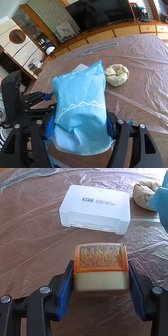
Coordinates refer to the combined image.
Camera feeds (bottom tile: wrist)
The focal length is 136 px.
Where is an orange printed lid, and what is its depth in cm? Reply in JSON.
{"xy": [101, 262], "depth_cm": 9.5}
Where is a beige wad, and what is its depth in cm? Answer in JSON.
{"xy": [144, 194], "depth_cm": 17.4}
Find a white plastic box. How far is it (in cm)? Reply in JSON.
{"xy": [96, 208], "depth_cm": 15.0}
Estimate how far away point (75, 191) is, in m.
0.163
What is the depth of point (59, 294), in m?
0.072
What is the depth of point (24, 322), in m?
0.097
